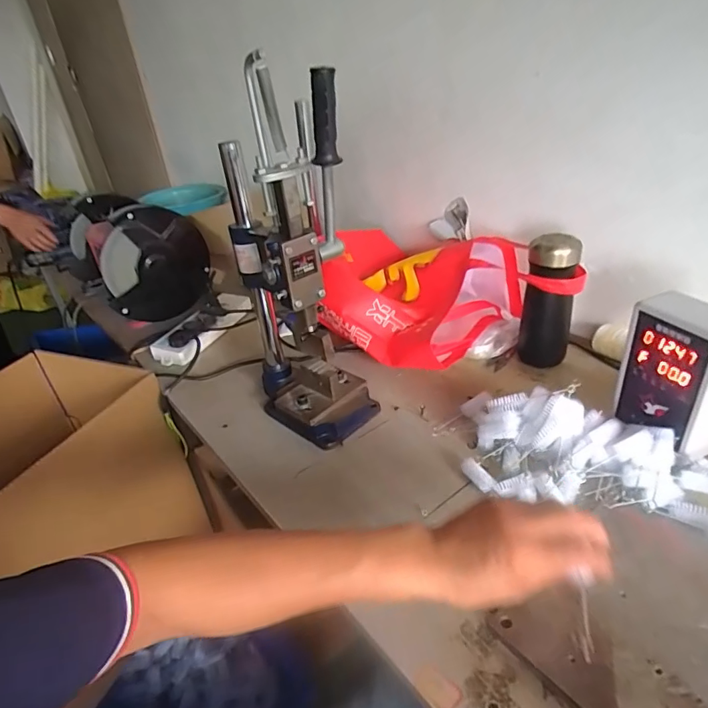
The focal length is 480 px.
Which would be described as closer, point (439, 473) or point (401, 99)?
point (439, 473)

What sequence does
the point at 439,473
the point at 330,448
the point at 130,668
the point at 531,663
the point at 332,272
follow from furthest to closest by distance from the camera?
the point at 130,668 → the point at 332,272 → the point at 330,448 → the point at 439,473 → the point at 531,663

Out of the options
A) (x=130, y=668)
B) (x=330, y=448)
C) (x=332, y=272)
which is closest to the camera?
(x=330, y=448)

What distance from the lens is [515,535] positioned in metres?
0.368

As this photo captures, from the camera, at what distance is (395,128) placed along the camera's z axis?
1133 mm

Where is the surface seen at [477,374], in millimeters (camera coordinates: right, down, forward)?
(206, 34, 799)

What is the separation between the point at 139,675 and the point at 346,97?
131.1 centimetres

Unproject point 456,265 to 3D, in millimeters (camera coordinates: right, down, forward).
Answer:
(167, -145, 786)

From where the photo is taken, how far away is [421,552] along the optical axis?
0.404m

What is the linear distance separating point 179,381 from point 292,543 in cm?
51.6

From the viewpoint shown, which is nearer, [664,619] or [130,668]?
[664,619]

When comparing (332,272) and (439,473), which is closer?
(439,473)

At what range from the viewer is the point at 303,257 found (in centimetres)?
58.8

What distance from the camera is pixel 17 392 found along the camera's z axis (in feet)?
3.159

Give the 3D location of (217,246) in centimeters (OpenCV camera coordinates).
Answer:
(-35.0, -27.5, 122.6)

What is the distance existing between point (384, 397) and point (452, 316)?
9.43 inches

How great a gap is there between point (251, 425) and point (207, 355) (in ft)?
0.934

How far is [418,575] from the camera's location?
0.397 meters

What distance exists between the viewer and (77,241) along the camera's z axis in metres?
1.133

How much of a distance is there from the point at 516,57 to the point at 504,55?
0.097 ft

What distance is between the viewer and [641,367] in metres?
0.586

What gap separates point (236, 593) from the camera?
1.267ft

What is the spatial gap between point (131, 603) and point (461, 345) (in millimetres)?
578
